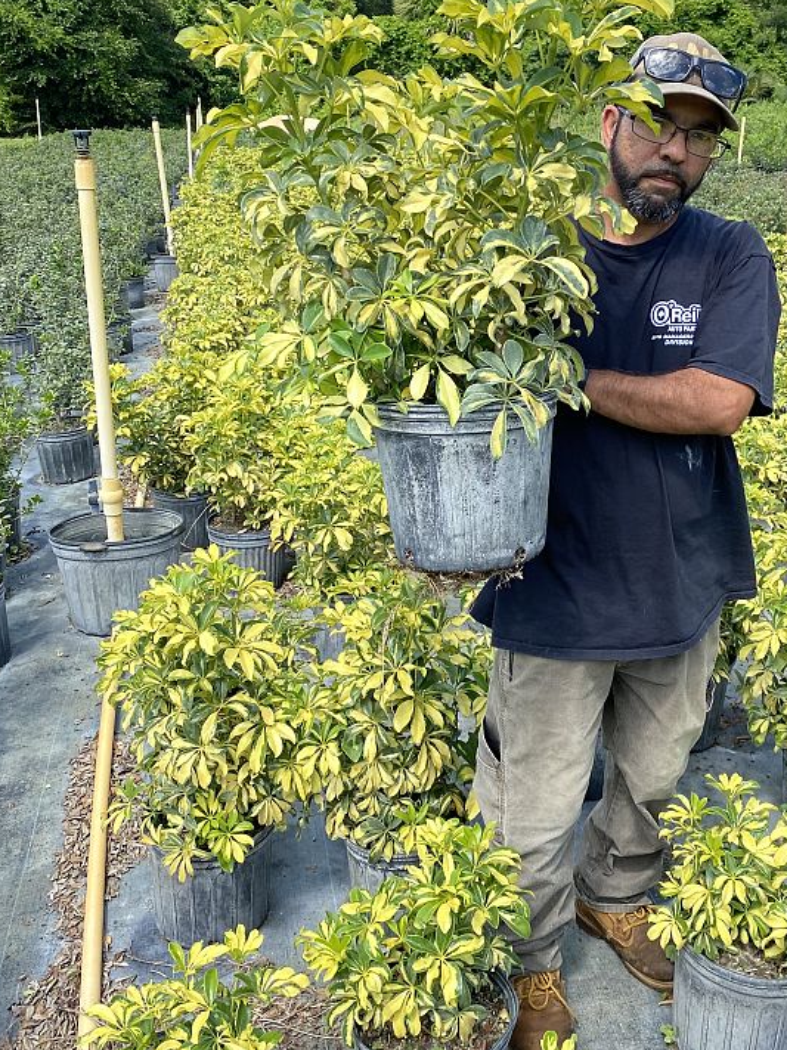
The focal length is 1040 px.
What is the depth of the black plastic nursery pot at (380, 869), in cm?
290.8
